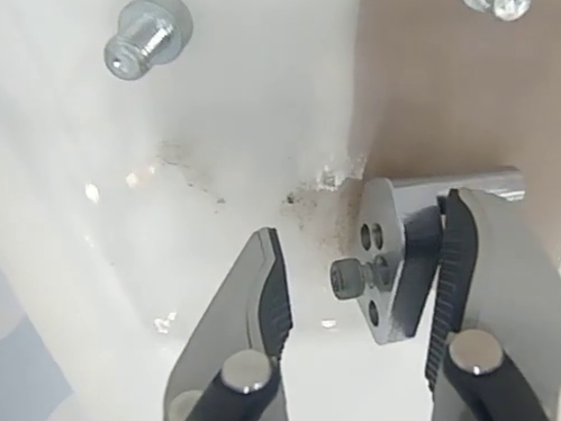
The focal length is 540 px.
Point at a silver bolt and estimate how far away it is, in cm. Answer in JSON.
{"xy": [144, 35], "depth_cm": 9.8}
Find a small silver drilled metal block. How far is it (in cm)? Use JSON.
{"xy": [386, 249], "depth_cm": 12.5}
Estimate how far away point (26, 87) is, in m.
0.115
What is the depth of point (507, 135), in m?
0.132
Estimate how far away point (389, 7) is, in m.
0.110
